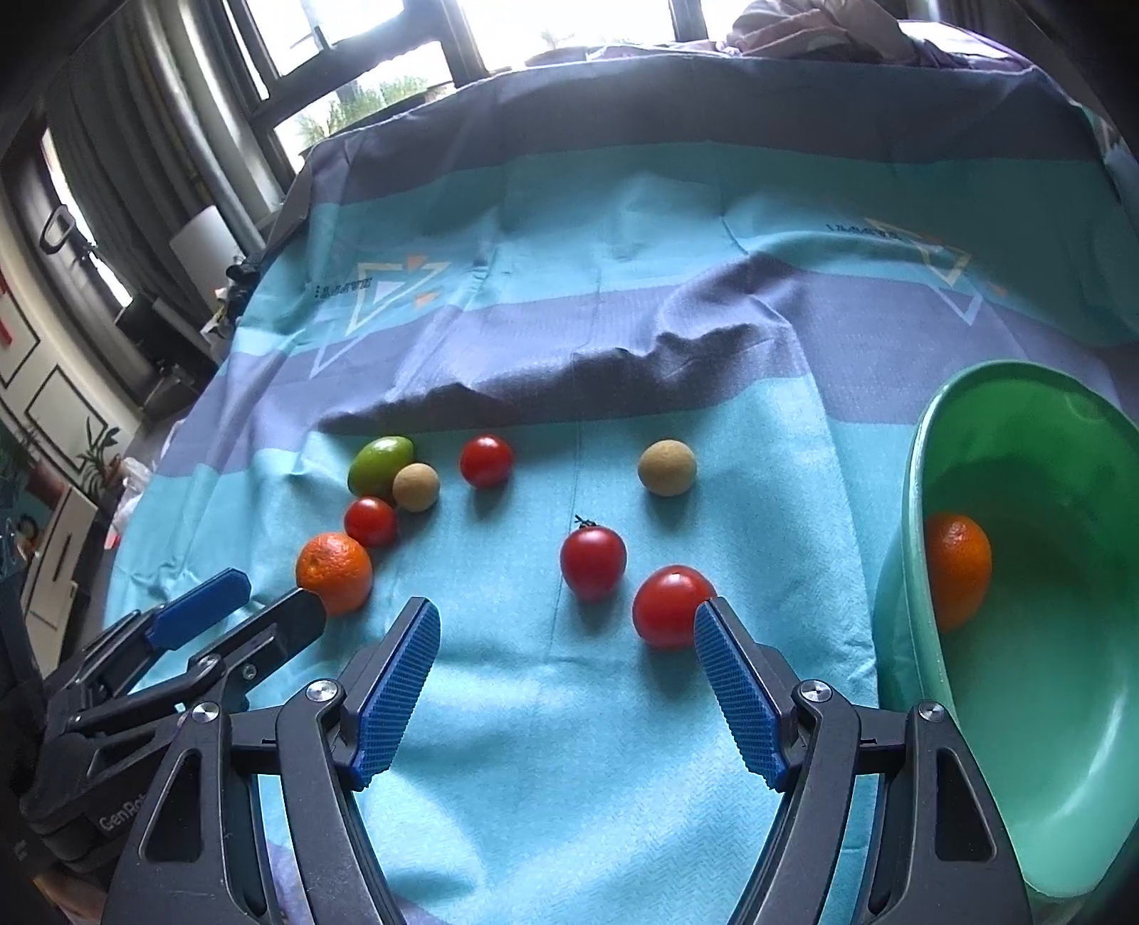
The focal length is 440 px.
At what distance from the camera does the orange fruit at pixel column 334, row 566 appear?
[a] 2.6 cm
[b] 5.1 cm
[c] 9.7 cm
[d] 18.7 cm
[d] 18.7 cm

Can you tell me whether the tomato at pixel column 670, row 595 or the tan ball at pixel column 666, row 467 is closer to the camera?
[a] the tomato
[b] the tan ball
[a] the tomato

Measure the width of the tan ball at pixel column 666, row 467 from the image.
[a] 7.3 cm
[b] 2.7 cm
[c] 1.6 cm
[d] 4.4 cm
[b] 2.7 cm

